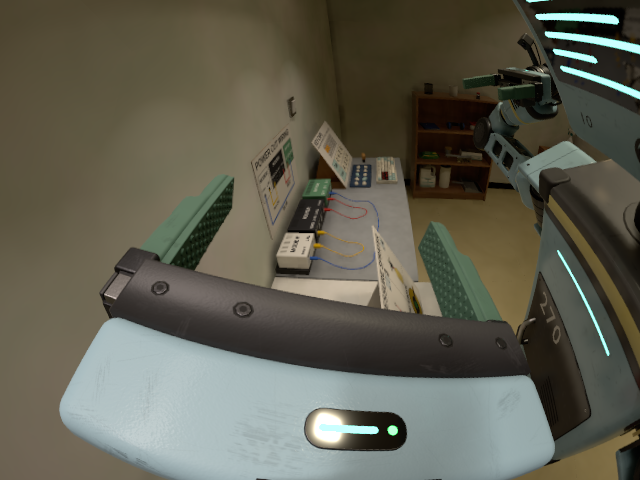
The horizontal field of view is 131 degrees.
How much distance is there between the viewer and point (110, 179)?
326 millimetres

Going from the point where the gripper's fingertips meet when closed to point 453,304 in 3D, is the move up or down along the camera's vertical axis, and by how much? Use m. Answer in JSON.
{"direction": "down", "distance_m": 0.043}

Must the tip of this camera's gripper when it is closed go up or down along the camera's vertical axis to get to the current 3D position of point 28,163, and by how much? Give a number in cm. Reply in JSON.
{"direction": "up", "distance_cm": 7.4}

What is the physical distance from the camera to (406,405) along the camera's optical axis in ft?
0.153

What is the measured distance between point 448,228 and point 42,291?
2557 mm

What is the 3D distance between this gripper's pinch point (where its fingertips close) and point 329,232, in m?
1.000

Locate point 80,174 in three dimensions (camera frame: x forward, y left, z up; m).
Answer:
(0.271, 0.322, 0.088)

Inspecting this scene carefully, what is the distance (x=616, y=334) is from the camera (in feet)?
0.508

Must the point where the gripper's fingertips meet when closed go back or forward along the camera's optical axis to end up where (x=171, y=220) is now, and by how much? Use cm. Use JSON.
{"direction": "back", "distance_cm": 5.3}

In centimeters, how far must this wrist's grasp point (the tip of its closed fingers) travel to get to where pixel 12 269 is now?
35.5

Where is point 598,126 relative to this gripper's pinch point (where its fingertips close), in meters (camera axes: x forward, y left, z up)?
(0.024, -0.295, 0.109)

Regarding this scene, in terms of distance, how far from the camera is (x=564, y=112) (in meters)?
1.970

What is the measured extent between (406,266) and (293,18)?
1287 mm

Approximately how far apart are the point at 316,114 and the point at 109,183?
151.6 centimetres

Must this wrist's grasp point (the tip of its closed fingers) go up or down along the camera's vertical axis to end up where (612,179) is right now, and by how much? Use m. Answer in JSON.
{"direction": "up", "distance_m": 0.070}

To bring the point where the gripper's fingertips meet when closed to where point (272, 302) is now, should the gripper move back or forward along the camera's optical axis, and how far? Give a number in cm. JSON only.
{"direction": "back", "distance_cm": 8.9}

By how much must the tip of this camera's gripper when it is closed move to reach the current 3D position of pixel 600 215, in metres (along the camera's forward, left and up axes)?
(0.055, -0.320, 0.014)

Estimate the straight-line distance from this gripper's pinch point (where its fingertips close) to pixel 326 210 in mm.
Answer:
1055

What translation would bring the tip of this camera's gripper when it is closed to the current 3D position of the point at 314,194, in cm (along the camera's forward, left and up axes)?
(110.0, 3.2, 19.1)

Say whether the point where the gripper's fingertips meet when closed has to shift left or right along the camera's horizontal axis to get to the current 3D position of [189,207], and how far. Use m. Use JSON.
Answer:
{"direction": "left", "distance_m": 0.061}
